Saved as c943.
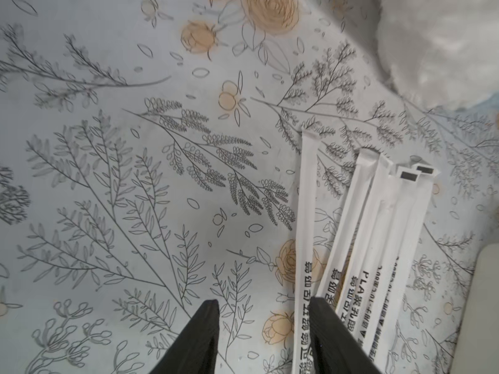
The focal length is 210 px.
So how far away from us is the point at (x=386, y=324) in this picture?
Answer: Roughly 14.2cm.
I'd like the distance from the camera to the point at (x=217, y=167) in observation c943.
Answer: It's about 12.7cm away.
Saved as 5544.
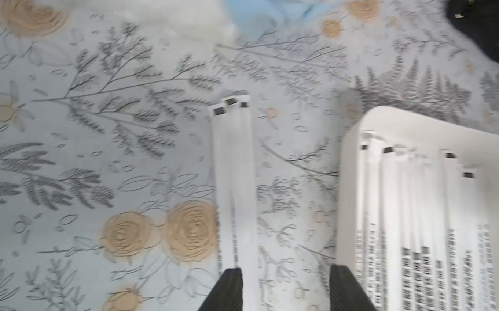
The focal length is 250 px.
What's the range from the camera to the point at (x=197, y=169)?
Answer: I'd estimate 18.8cm.
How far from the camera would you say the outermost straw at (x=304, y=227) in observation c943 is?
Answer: About 13.6cm.
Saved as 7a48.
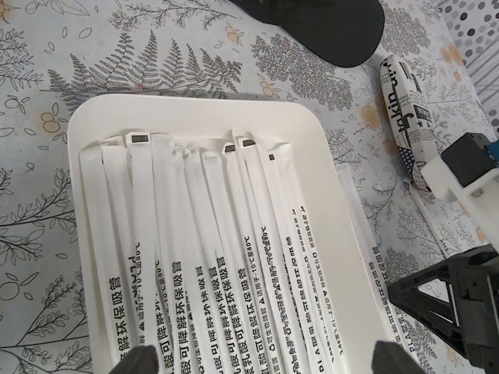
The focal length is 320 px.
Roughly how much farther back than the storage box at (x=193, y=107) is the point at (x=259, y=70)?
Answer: Close to 8.9cm.
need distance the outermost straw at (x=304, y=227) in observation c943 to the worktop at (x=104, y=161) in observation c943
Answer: My estimate is 12.0cm.
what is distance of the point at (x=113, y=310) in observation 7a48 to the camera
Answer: Depth: 18.6cm.
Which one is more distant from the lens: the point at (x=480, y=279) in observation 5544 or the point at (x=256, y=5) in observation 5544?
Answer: The point at (x=480, y=279) in observation 5544 is the more distant one.
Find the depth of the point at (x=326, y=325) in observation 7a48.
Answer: Around 25.2cm.
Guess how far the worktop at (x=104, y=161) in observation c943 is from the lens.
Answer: It's 11.5cm away.
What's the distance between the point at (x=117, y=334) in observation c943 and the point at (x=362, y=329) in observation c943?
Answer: 14.7cm
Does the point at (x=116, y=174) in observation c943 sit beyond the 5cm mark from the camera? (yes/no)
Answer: Yes.
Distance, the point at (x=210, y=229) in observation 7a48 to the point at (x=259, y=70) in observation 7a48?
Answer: 15.9cm
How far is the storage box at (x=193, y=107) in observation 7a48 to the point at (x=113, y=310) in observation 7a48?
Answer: Straight line: 12.6cm.
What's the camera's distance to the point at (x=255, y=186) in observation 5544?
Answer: I'd say 19.4cm.
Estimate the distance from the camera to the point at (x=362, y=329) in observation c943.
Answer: It's about 13.6cm away.
